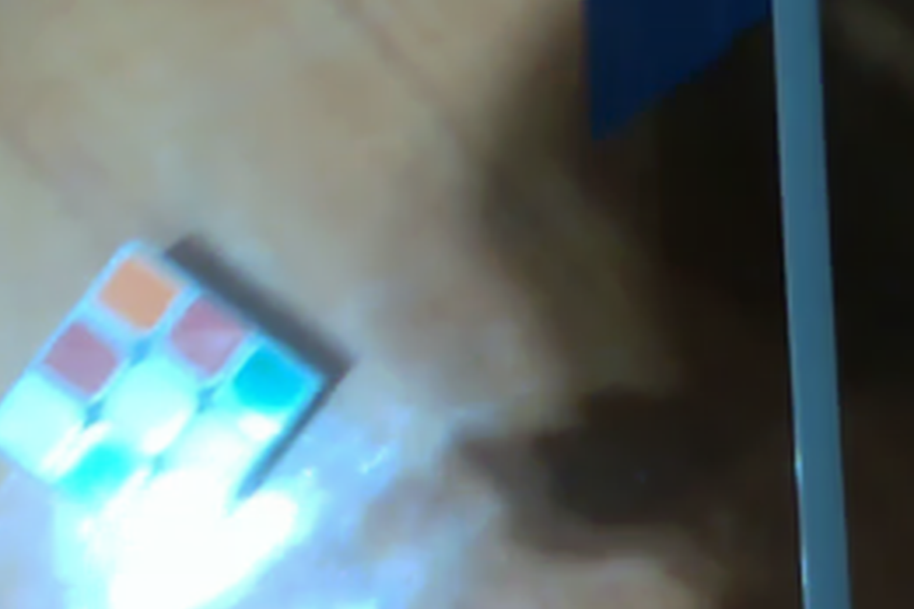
Prompt: Not the length, the width: how wide is the small multicoloured cube? Roughly is fine.
Response: 2 in.

Prompt: Estimate depth: the small multicoloured cube. Roughly is fine.
Response: 14 in.

